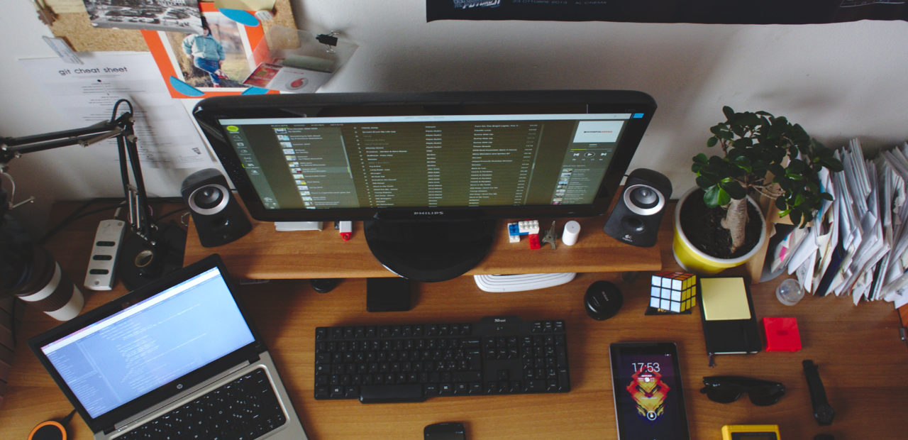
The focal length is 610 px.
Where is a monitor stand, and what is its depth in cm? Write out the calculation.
Position in the image: (430, 246)
Edges: (369, 246), (491, 246)
Apparent span = 491 − 369 = 122 px
Physical span ≈ 19.4 cm
Distance from the camera = focal length × physical span ÷ apparent span = 610 × 19.4 ÷ 122 = 97.0 cm
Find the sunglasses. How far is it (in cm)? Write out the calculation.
Position in the image: (741, 387)
Edges: (701, 388), (784, 393)
Apparent span = √((784 − 701)² + (393 − 388)²) = 83 px
Physical span ≈ 13.1 cm
Distance from the camera = focal length × physical span ÷ apparent span = 610 × 13.1 ÷ 83 = 96.3 cm
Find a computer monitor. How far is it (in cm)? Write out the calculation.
Position in the image: (425, 162)
Edges: (221, 162), (628, 162)
Apparent span = 628 − 221 = 407 px
Physical span ≈ 54.5 cm
Distance from the camera = focal length × physical span ÷ apparent span = 610 × 54.5 ÷ 407 = 81.7 cm
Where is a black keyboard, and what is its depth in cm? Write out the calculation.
Position in the image: (440, 360)
Edges: (315, 365), (566, 355)
Apparent span = √((566 − 315)² + (365 − 355)²) = 251 px
Physical span ≈ 40.9 cm
Distance from the camera = focal length × physical span ÷ apparent span = 610 × 40.9 ÷ 251 = 99.4 cm
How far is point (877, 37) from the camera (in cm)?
83.4
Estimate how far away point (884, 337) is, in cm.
100.8
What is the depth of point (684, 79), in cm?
89.7
